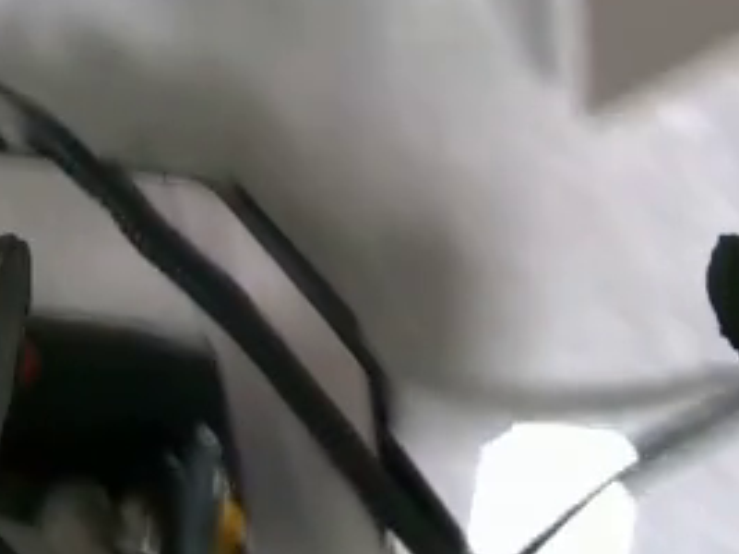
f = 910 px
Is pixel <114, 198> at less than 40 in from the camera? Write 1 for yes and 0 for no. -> 1
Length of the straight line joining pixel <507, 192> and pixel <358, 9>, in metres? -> About 0.205 m.
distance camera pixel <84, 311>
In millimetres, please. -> About 525 mm.
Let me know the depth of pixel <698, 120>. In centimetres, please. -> About 77.7 cm.
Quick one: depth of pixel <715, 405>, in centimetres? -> About 78.3 cm.
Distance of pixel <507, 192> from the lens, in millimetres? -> About 788 mm.
